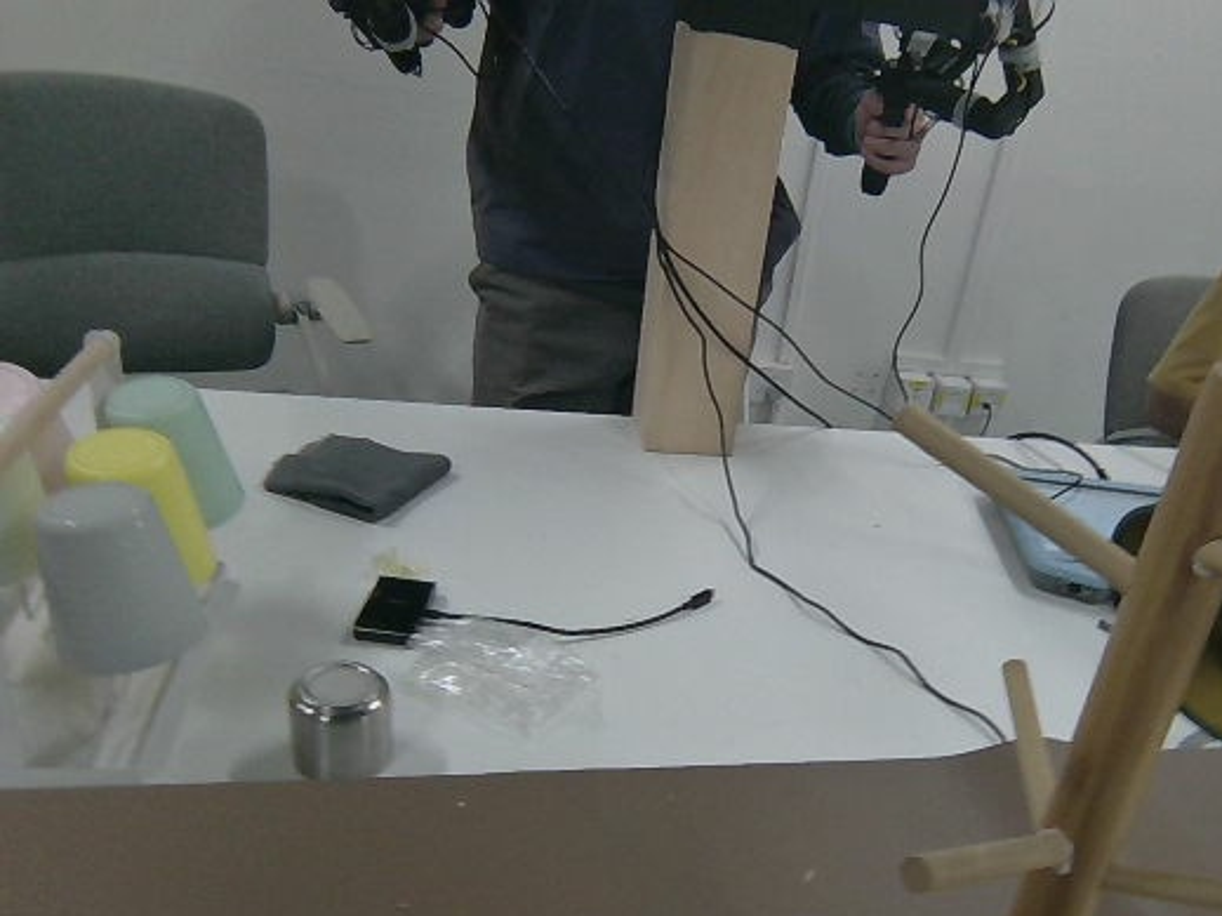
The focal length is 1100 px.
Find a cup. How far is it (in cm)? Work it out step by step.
Pixel: (165, 406)
Endpoints: (127, 383), (242, 497)
Size in pixels = sqrt((242 - 127)^2 + (497 - 383)^2) = 162 px
Physical size: about 10.4 cm
Depth = focal length * physical size / size in pixels = 1100 * 10.4 / 162 = 70.6 cm
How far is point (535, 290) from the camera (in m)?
1.355
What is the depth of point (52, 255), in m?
1.482
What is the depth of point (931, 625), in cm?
93.7
